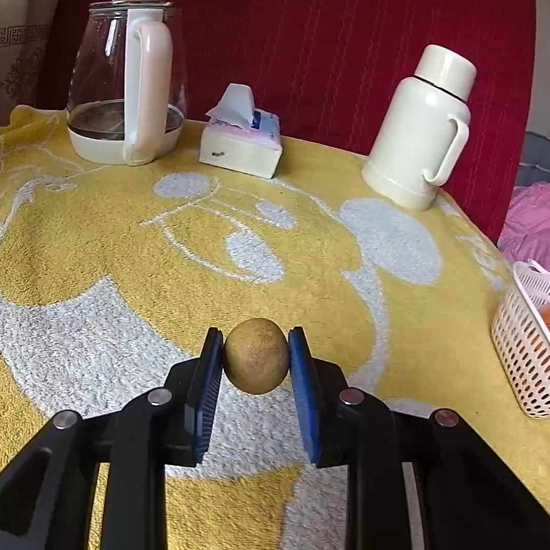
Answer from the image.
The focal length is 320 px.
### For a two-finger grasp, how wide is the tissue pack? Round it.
Best guess: 9 cm.

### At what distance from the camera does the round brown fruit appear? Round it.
11 cm or so.

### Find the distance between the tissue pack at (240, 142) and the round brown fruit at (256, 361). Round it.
They're about 29 cm apart.

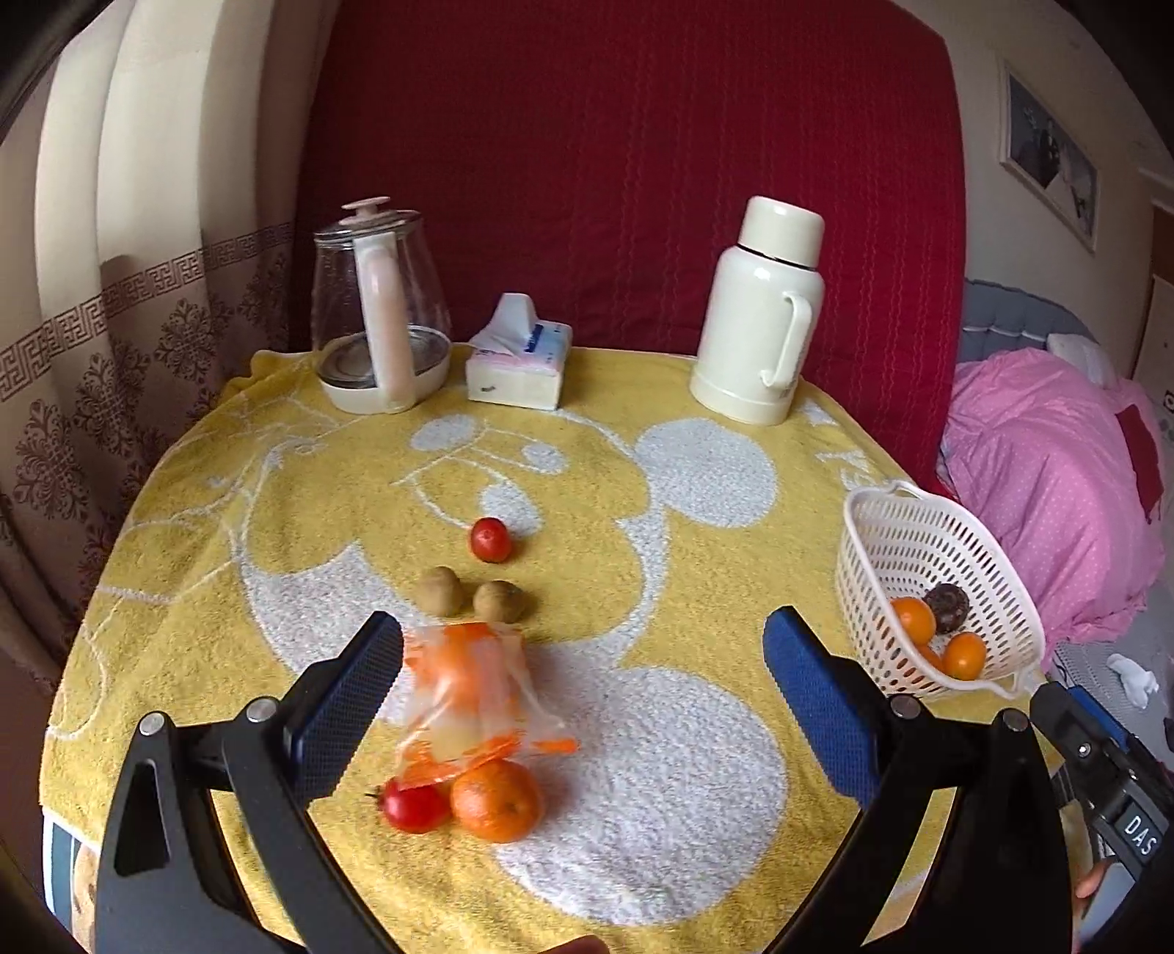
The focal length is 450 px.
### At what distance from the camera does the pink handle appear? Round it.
31 cm or so.

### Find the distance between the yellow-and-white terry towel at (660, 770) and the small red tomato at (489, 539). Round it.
They're about 17 cm apart.

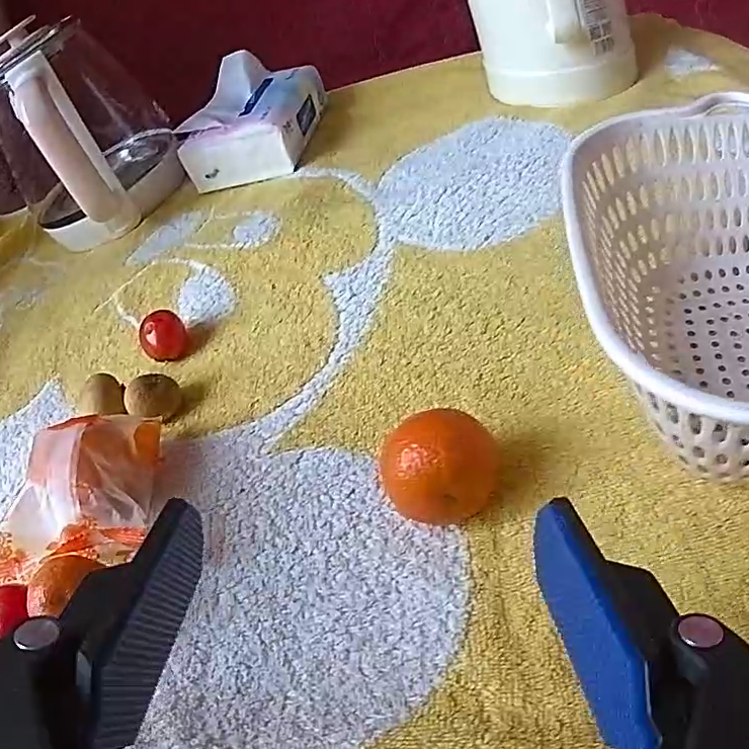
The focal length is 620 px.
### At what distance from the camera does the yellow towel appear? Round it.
32 cm or so.

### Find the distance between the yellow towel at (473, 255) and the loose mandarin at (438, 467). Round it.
They're about 16 cm apart.

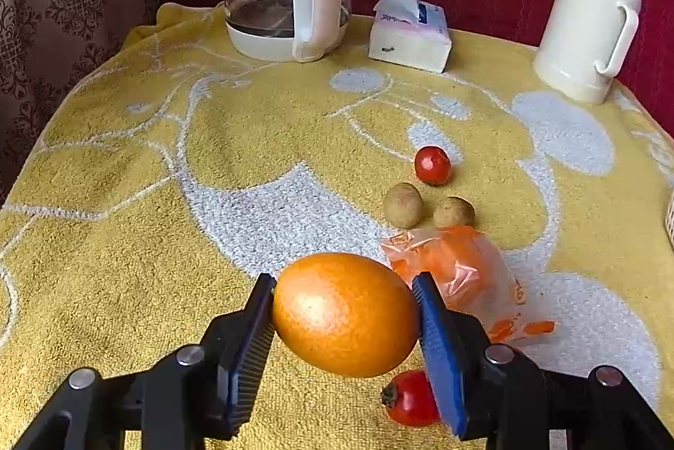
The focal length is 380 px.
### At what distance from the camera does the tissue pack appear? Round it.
40 cm or so.

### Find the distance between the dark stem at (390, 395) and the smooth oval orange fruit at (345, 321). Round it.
They're about 8 cm apart.

